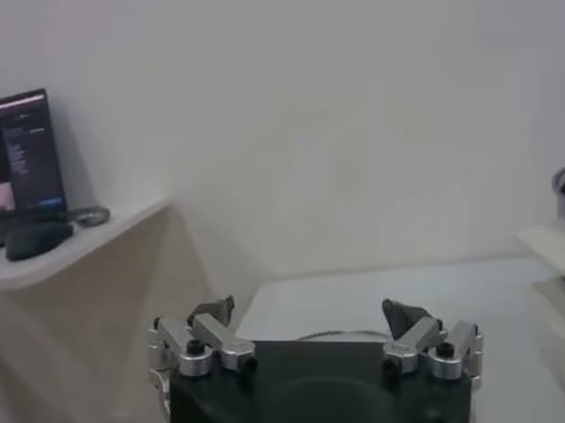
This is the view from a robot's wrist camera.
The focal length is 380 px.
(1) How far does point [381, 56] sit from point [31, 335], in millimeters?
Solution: 1051 millimeters
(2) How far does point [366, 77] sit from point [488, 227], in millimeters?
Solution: 340 millimeters
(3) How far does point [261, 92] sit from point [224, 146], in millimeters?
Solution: 123 millimeters
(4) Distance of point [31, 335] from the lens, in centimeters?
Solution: 97.9 centimeters
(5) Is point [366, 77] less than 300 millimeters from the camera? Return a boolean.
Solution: false
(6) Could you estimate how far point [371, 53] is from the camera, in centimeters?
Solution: 62.7 centimeters
